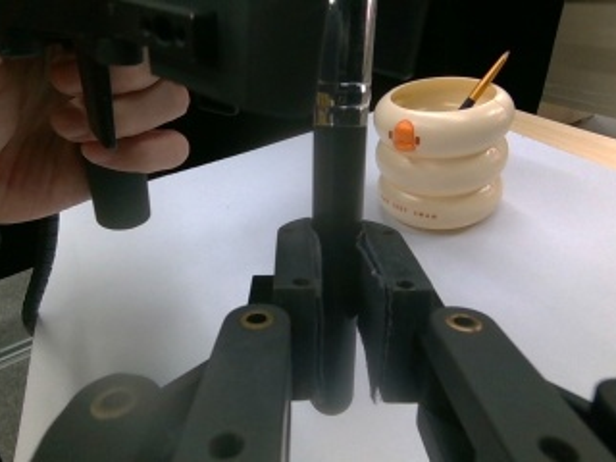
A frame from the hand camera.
Prompt: Can you tell whether the cup is broader than 200 millimetres?
Response: No.

